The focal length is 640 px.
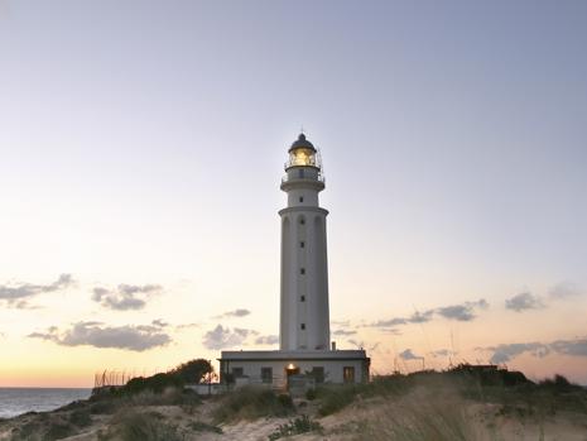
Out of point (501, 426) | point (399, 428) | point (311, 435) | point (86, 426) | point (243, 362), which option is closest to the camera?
point (399, 428)

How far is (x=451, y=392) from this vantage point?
939 centimetres

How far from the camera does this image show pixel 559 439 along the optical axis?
9488 mm

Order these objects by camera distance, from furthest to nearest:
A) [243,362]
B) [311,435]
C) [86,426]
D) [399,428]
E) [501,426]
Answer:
[243,362] > [86,426] > [311,435] > [501,426] > [399,428]

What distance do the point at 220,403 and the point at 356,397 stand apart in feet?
25.8

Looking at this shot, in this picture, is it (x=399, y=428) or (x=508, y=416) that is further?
(x=508, y=416)

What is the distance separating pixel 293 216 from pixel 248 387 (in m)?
20.4

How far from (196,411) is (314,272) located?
2058cm

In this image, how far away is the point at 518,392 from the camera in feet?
48.3

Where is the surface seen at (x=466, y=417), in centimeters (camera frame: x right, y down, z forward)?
(202, 230, 751)

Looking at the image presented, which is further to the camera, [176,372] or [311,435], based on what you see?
[176,372]

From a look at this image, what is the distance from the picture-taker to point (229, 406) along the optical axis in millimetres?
20036

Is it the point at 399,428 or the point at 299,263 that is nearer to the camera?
the point at 399,428

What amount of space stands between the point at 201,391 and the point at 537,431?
2580 centimetres

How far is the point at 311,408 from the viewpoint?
19330mm

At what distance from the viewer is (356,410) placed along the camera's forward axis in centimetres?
1408

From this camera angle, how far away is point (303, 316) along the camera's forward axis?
41.0 m

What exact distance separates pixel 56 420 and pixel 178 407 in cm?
420

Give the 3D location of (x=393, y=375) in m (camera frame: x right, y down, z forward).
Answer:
(2.54, 3.96, 16.40)

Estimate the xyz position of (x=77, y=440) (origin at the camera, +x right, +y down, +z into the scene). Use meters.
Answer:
(-5.43, 5.53, 16.14)

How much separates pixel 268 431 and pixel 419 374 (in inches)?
147

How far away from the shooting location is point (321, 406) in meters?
17.2

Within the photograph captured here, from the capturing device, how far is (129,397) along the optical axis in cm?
3035
